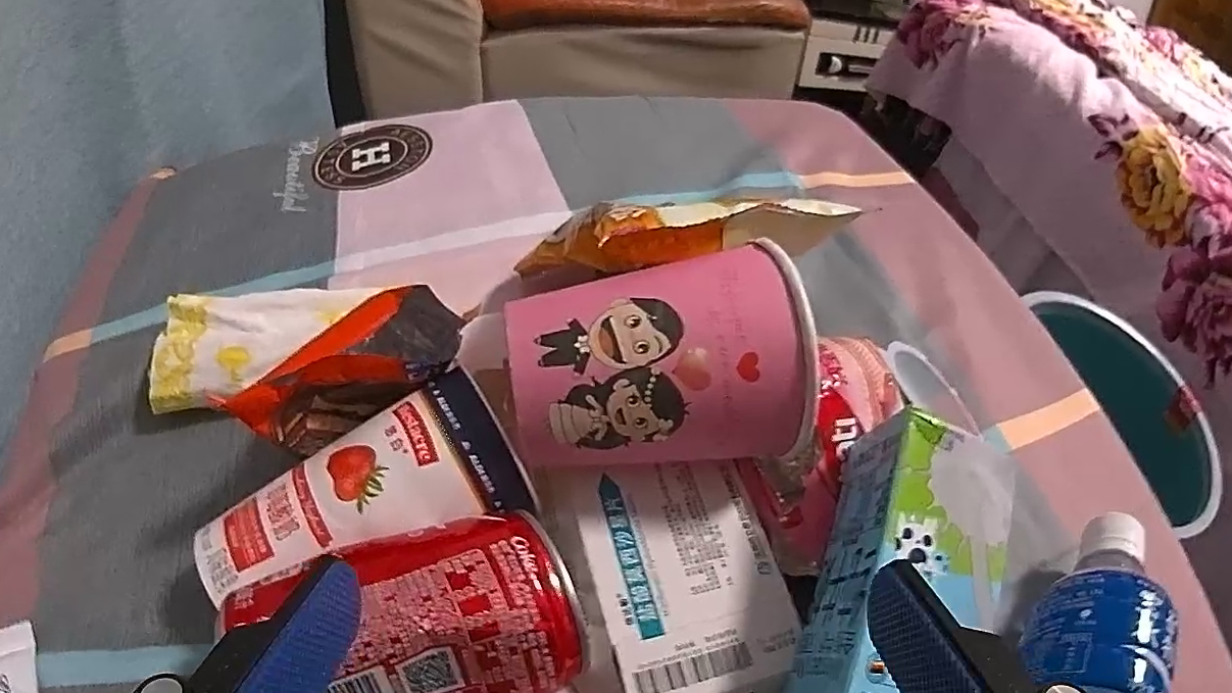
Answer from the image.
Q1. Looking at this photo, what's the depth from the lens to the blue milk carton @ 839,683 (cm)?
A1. 14.5

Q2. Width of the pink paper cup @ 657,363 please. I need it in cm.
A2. 5.9

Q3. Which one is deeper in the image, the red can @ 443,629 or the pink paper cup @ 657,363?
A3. pink paper cup

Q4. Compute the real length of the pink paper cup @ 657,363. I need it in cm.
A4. 8.7

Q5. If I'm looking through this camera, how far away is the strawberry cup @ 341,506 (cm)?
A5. 17.2

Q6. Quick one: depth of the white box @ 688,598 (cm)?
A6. 18.8

